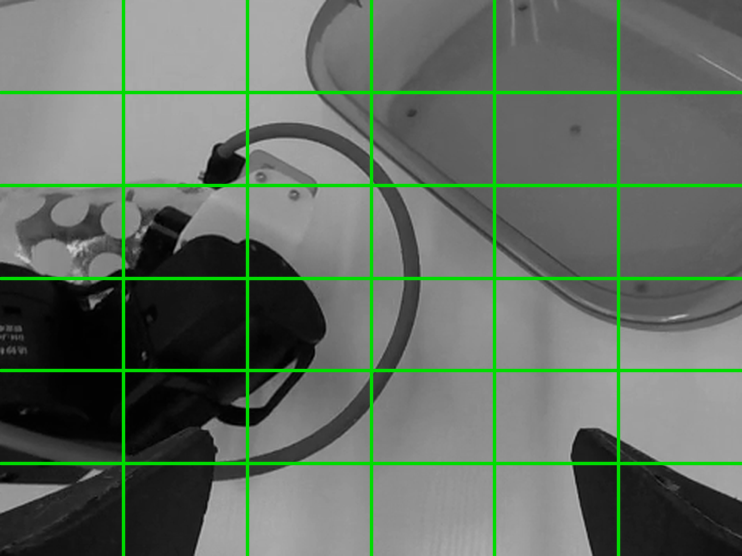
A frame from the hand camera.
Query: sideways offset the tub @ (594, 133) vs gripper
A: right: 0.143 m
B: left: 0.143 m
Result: A
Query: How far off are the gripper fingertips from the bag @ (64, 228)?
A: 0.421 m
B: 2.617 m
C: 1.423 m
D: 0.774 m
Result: A
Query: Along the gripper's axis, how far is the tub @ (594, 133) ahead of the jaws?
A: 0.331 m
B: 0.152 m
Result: A
